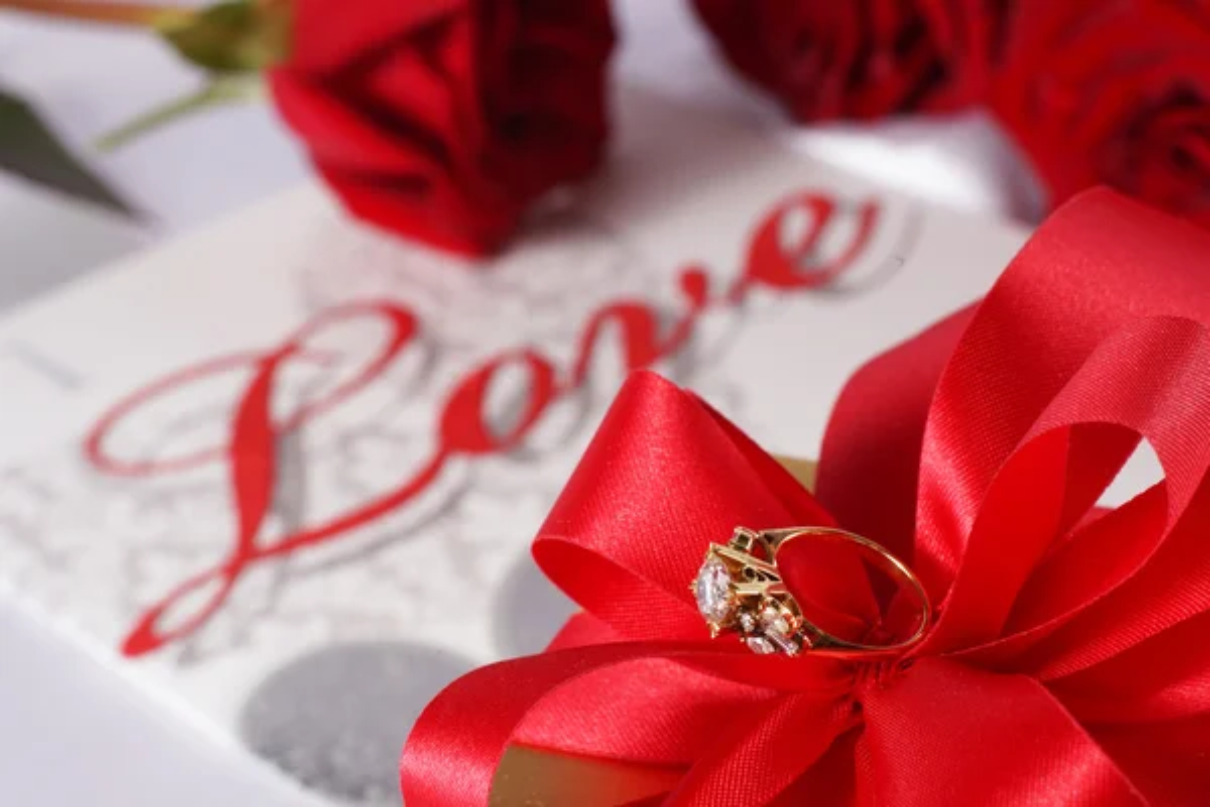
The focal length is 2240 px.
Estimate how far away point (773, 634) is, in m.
0.232
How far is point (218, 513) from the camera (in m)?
0.338
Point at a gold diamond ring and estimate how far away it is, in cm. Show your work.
Location: (773, 606)
Edge pixels: (690, 584), (930, 612)
Size in the image = sqrt((930 - 690)^2 + (612 - 584)^2) = 242 px
True size ≈ 2.5 cm
Depth = focal length * true size / size in the image = 2240 * 2.5 / 242 = 23.1 cm
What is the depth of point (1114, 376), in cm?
23.2
